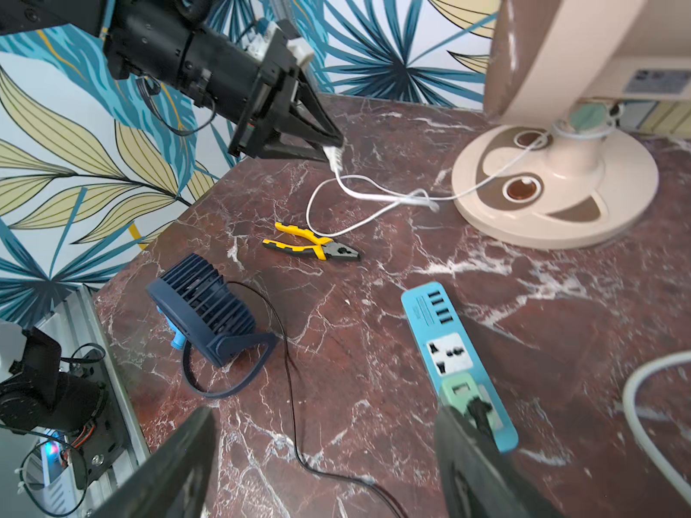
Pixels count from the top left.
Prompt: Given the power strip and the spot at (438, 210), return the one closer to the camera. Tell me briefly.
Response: The power strip is closest.

